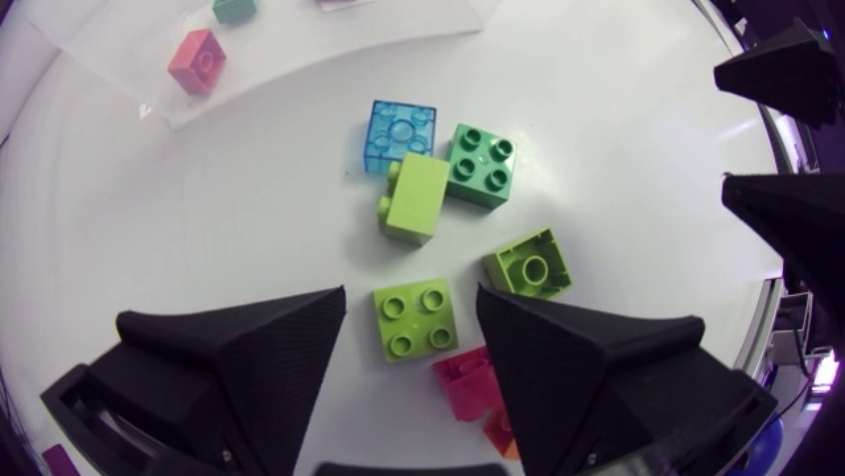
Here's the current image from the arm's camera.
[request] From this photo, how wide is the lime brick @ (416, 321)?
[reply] 1.3 in
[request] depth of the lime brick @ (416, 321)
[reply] 4.6 in
